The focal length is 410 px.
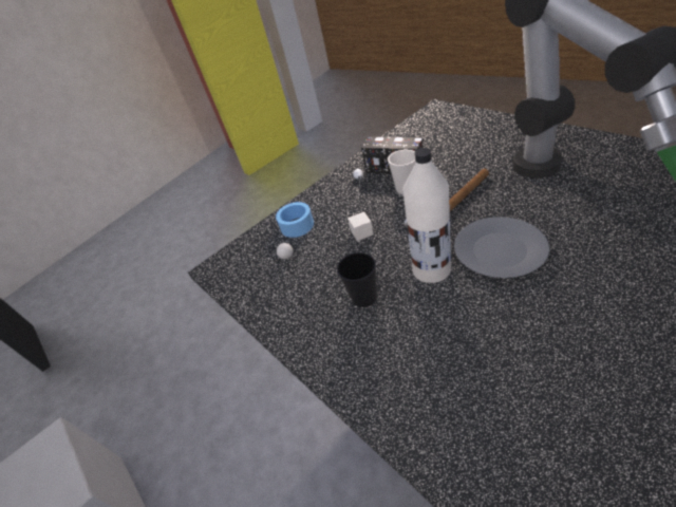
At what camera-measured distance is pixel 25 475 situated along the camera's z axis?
1.385 metres

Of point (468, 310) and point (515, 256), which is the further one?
point (515, 256)

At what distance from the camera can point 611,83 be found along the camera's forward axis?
0.854 metres

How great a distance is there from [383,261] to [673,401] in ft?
1.946

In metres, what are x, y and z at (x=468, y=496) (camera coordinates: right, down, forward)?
(0.196, 0.366, 0.613)

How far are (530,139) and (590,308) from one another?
19.52 inches

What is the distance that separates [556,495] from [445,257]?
18.06 inches

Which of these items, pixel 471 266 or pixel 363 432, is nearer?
pixel 363 432

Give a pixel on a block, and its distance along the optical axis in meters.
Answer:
[360,226], 1.055 meters

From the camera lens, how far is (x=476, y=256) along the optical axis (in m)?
0.952

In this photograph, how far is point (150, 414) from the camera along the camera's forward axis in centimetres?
193.7

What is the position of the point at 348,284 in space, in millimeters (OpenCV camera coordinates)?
(21, 65, 858)

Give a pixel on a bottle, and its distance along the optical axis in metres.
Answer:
(428,219), 0.801 metres

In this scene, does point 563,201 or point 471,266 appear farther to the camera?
point 563,201

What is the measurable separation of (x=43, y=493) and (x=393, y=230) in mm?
1407

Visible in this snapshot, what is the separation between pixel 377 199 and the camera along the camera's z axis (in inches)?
47.18

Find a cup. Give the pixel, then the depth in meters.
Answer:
(355, 270), 0.924 meters

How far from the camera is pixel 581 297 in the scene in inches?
32.29

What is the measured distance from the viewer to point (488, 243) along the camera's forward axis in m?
0.973

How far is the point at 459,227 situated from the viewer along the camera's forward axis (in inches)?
40.90
